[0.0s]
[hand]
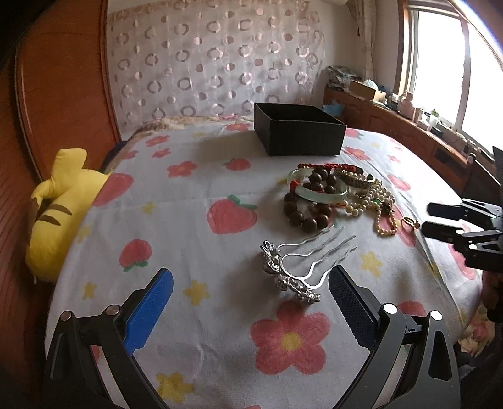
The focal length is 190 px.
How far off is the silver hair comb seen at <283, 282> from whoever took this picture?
Approximately 0.123 m
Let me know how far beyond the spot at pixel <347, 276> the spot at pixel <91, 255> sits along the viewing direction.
Approximately 0.054 m
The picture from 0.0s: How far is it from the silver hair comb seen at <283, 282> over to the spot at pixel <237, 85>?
Approximately 2.128 m
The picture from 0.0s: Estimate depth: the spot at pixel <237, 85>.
Approximately 1.718 m
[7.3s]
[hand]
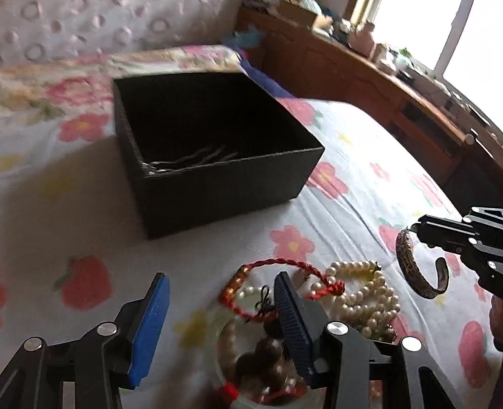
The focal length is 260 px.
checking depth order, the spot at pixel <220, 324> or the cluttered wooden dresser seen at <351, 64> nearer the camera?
The spot at pixel <220, 324>
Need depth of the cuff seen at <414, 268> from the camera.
Approximately 0.147 m
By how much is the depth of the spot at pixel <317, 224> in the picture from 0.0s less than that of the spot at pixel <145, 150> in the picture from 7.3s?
0.035 m
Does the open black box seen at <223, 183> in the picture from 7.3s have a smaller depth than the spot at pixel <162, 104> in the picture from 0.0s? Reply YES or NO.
YES
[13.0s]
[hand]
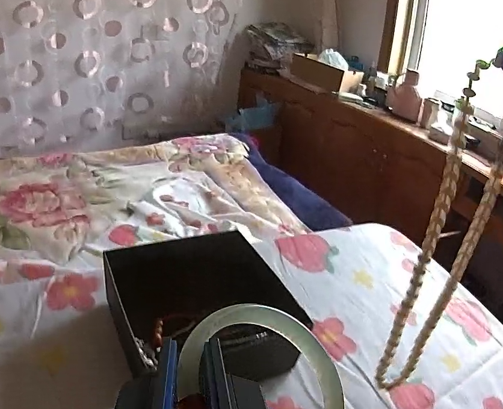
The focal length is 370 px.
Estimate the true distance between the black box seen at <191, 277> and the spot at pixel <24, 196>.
Approximately 0.860 m
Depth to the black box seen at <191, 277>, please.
Approximately 0.339 m
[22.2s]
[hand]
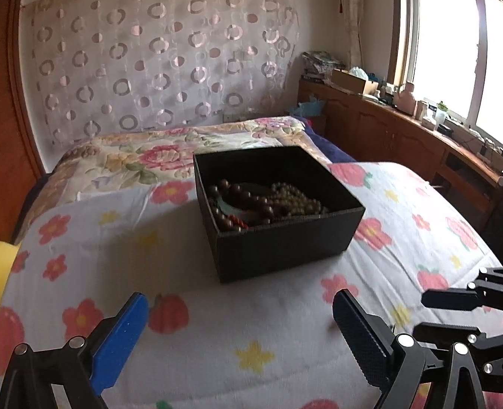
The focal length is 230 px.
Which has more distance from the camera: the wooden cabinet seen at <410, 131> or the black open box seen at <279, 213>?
The wooden cabinet
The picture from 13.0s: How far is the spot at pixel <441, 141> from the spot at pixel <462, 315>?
Approximately 1.227 m
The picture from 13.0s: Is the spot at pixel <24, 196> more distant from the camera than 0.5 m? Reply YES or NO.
YES
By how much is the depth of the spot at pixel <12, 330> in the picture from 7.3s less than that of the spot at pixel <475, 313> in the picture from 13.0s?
0.309 m
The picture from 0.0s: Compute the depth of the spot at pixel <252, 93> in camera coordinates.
Approximately 1.808 m
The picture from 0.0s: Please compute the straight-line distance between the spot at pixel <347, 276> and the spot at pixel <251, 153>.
Approximately 0.238 m
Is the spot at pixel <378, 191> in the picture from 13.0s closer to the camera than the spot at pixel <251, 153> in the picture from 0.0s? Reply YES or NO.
NO
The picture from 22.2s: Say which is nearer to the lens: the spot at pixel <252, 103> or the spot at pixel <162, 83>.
The spot at pixel <162, 83>
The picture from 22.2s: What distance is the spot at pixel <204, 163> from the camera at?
Approximately 0.240 m
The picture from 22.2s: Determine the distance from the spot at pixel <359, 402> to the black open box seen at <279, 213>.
Approximately 0.187 m
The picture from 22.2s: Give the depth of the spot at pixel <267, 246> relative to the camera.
Approximately 0.165 m
